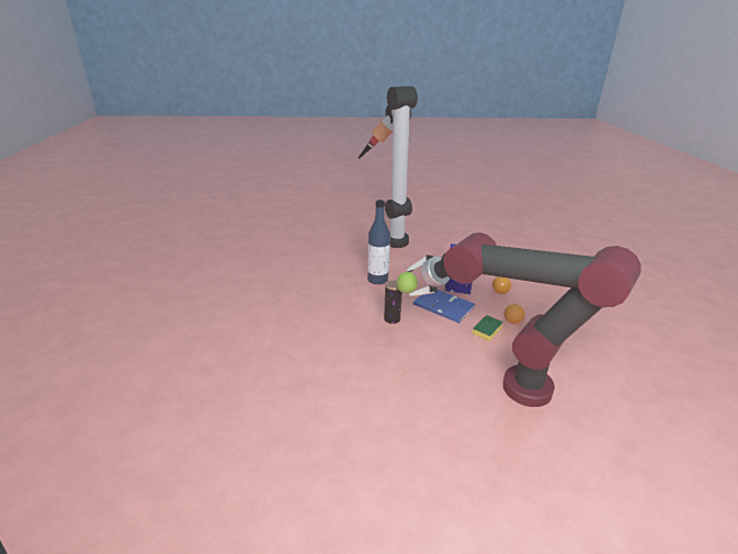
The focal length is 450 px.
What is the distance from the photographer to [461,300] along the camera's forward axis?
4.921ft

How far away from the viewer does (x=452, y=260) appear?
106.3cm

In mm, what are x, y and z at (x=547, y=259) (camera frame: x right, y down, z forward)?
(385, -38, 951)

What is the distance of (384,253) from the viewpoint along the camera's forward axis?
5.050 feet

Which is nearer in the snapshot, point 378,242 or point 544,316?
point 544,316

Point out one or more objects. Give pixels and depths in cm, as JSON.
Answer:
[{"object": "book", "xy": [445, 305], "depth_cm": 147.1}, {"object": "sponge", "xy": [487, 328], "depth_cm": 134.3}, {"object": "bottle", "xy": [378, 247], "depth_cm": 152.1}, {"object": "can", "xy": [393, 303], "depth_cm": 135.3}]

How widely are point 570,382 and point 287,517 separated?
2.566ft

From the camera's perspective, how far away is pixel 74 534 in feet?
2.764

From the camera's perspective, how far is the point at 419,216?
213.8 centimetres

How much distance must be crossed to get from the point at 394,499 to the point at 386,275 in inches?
32.49

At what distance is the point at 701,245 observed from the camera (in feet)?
6.298

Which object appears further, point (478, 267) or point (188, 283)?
point (188, 283)

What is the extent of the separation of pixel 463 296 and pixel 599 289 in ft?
2.204

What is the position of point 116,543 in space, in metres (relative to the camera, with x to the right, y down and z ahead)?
(-0.451, 0.477, 0.829)

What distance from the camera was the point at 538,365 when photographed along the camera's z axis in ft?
3.432

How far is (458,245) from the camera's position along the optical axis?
41.19 inches

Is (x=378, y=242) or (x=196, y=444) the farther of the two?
(x=378, y=242)

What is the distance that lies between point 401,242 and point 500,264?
85.0cm
